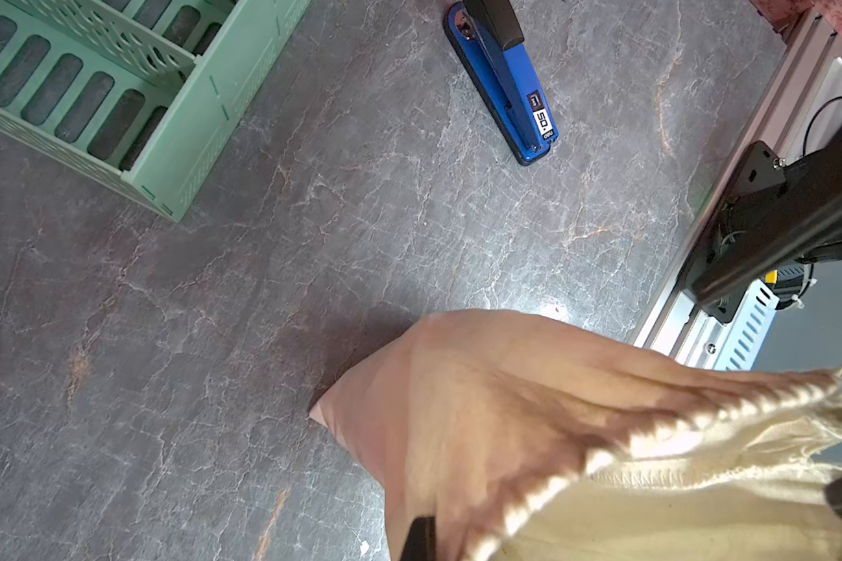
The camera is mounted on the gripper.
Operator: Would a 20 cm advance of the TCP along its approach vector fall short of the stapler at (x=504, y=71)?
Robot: Yes.
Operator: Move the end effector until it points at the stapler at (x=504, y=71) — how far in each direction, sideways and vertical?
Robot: Right: 5.6 cm, up: 7.4 cm.
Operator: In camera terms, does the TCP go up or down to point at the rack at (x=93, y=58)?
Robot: Up.
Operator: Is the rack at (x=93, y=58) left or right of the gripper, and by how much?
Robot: Left: 26.3 cm.
